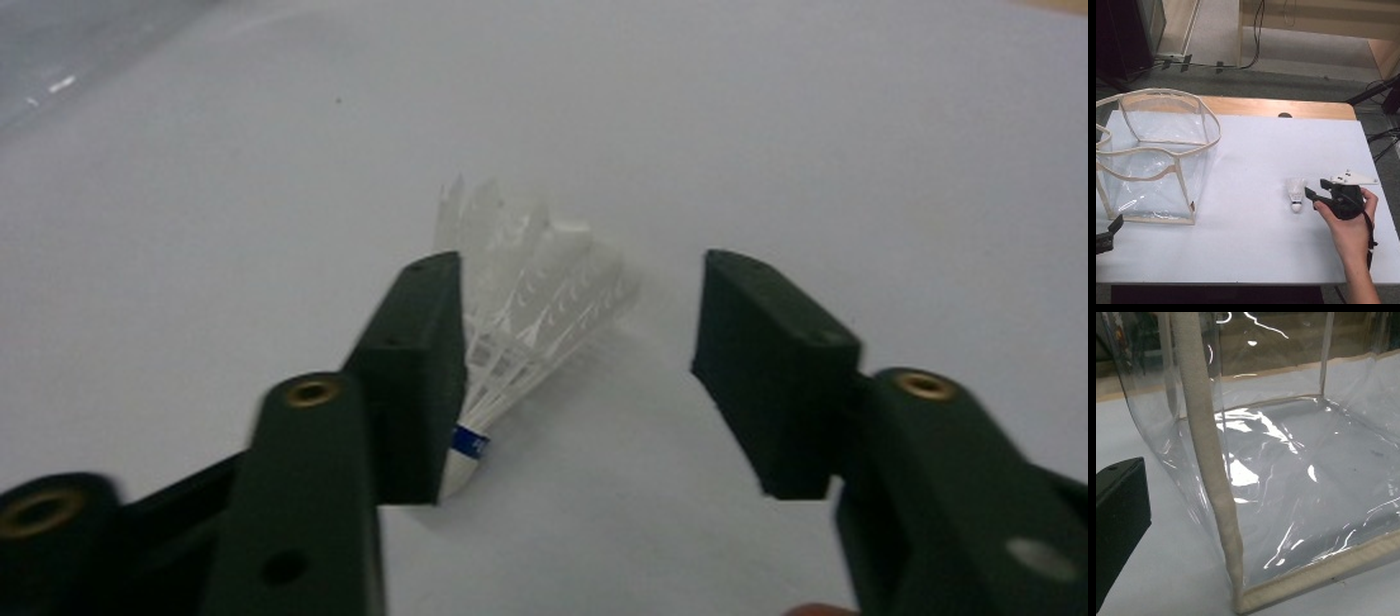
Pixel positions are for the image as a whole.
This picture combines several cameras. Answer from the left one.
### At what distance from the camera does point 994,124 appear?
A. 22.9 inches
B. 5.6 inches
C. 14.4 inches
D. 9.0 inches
D. 9.0 inches

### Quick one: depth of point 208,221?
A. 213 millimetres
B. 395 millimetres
A. 213 millimetres

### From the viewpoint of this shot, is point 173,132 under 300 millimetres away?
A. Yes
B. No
A. Yes

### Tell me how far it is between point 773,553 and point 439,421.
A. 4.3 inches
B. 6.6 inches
A. 4.3 inches

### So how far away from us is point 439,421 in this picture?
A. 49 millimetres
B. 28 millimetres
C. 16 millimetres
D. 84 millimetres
D. 84 millimetres

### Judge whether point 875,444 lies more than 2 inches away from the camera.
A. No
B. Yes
B. Yes

